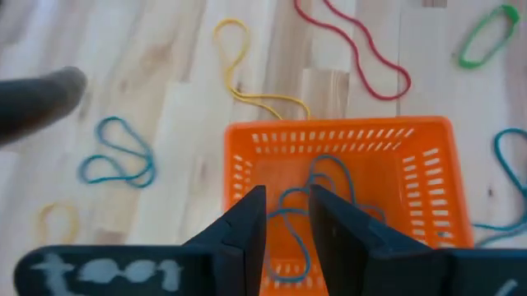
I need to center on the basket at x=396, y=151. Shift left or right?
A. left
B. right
B
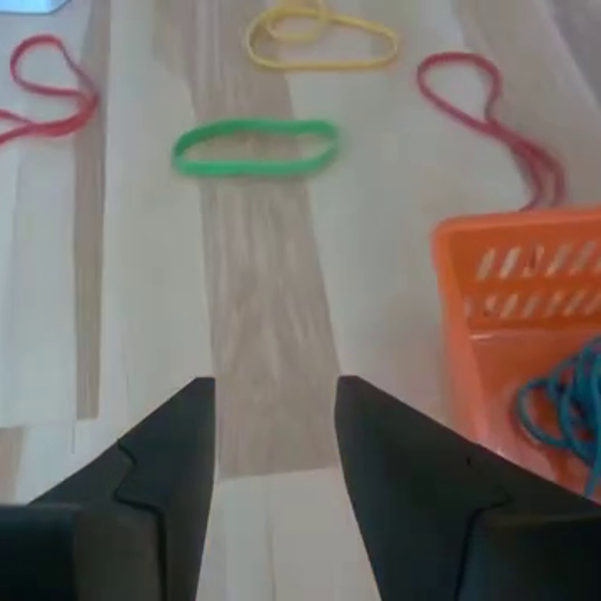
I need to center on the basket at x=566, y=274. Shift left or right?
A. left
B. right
B
